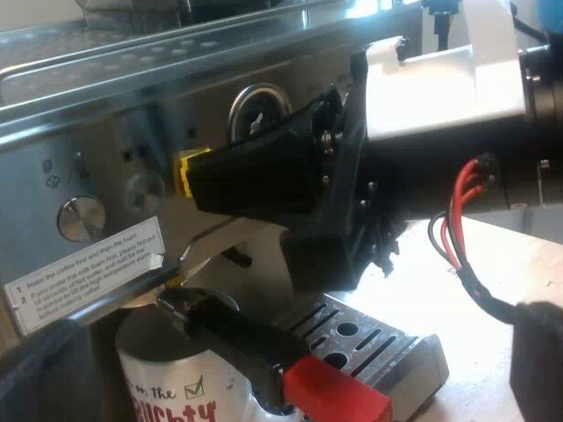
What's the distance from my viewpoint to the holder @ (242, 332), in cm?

27.1 centimetres

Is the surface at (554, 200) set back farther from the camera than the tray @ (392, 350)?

no

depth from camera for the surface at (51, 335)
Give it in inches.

4.2 inches

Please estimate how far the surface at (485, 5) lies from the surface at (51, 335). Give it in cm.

18.5 centimetres

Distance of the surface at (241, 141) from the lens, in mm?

255 millimetres

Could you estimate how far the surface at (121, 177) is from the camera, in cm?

23.6 centimetres

